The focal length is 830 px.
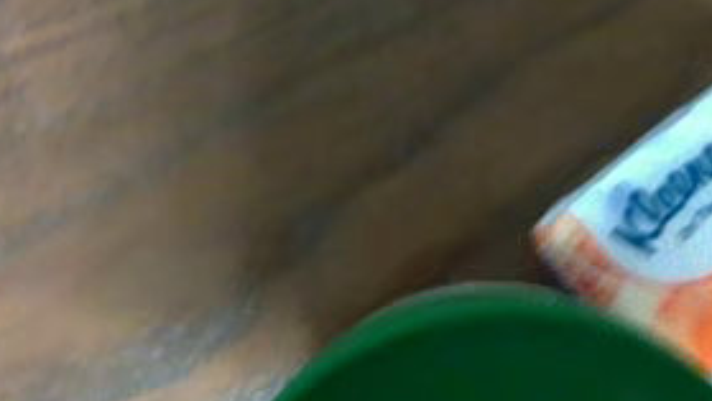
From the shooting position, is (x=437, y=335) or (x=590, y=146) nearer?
(x=437, y=335)

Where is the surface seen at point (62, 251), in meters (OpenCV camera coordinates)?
(-0.056, 0.010, 0.175)

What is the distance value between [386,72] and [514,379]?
0.100m

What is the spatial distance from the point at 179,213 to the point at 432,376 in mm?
100

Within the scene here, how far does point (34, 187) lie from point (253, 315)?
0.165ft

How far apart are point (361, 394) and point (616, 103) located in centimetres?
10.4

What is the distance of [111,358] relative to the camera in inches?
6.77

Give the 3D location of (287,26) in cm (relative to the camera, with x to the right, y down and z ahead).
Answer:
(-1.3, -3.6, 17.5)

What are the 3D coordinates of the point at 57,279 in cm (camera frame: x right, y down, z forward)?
(-5.7, 1.5, 17.5)

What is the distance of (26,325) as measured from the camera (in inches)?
6.88

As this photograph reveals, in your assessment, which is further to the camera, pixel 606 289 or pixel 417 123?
pixel 417 123

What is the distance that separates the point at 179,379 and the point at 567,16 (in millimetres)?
107

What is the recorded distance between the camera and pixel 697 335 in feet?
0.428

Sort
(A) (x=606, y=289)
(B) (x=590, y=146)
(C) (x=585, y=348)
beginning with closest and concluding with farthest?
1. (C) (x=585, y=348)
2. (A) (x=606, y=289)
3. (B) (x=590, y=146)

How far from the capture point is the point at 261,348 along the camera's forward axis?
169 mm

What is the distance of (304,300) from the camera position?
0.553ft

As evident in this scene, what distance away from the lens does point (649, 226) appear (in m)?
0.135

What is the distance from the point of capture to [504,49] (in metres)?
0.169

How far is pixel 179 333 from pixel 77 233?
0.028 m

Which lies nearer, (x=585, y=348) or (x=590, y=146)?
(x=585, y=348)

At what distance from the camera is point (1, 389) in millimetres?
174

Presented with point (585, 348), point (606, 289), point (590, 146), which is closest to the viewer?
point (585, 348)

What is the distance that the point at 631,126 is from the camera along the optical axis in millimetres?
164
